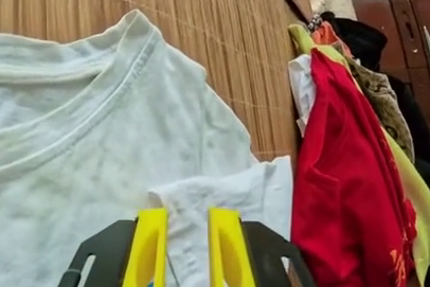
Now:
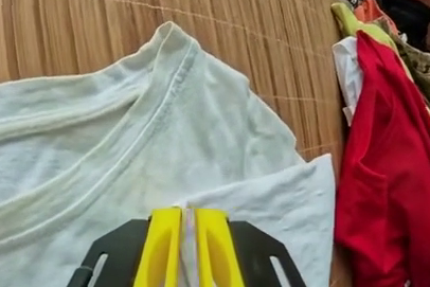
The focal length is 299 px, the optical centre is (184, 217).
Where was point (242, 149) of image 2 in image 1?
[200, 138]
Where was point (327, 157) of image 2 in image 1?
[286, 159]
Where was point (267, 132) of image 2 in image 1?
[223, 127]
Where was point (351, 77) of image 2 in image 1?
[304, 91]
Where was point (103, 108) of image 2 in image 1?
[66, 75]
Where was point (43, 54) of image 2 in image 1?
[17, 21]
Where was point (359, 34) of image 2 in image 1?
[314, 52]
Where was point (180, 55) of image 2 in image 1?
[143, 41]
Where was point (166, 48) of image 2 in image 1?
[131, 33]
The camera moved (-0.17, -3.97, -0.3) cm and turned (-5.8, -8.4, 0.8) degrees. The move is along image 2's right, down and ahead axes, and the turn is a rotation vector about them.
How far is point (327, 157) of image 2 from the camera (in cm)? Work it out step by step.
Same point in image 1: (286, 159)
Lens distortion: too large to triangulate
Depth ≈ 34.8 cm
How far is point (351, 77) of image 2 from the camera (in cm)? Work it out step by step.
Same point in image 1: (304, 91)
Lens distortion: too large to triangulate
Depth ≈ 40.9 cm
